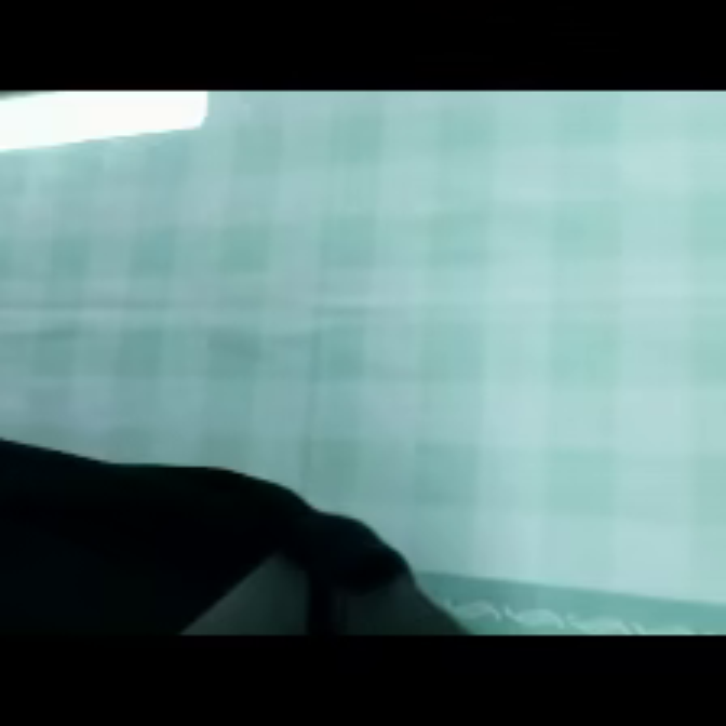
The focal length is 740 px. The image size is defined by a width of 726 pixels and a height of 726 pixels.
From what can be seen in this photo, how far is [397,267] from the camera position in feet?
1.741

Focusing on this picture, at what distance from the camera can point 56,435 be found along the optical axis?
1.923 ft

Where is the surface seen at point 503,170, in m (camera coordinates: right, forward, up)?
(0.133, 0.523, 0.164)

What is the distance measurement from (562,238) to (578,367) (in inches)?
3.64

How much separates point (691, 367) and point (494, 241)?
0.151 m

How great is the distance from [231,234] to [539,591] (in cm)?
34.3

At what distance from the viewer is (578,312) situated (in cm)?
48.3

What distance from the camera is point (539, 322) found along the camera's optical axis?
19.24 inches

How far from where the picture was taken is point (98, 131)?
2.086 ft

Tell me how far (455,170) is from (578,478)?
0.773ft

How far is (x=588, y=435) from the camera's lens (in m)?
0.460

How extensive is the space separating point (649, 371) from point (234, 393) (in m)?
0.280

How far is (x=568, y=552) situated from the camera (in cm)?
44.7

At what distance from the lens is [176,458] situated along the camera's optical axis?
0.549 m

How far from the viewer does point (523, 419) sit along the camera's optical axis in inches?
18.71

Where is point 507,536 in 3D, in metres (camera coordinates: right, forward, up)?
(0.119, 0.461, -0.083)

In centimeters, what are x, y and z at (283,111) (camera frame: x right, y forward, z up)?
(-2.5, 58.9, 23.1)

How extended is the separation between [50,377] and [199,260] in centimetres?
15.4
